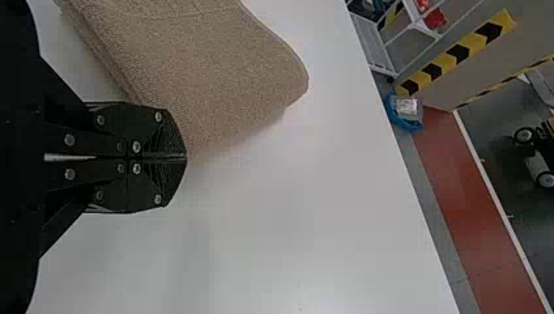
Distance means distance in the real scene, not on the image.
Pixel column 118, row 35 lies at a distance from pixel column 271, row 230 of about 22.0 cm.
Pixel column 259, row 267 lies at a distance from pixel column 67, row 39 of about 25.9 cm.
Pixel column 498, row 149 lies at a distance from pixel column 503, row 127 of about 58.7 cm.
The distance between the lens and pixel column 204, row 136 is 24.5 cm.
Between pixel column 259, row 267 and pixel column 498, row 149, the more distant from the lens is pixel column 498, row 149.
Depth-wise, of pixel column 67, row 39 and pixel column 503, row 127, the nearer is pixel column 67, row 39.
